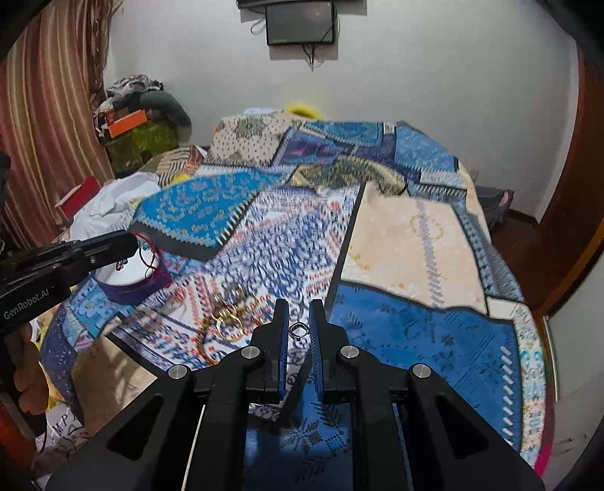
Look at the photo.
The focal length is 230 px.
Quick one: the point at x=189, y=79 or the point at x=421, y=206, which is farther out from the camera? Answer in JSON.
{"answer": "point at x=189, y=79"}
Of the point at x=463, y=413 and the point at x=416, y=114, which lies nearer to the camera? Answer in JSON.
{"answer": "point at x=463, y=413"}
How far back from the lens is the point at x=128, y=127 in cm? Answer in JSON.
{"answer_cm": 109.0}
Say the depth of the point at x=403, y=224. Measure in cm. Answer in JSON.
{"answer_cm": 28.9}
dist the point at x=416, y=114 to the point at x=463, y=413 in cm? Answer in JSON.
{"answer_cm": 156.1}
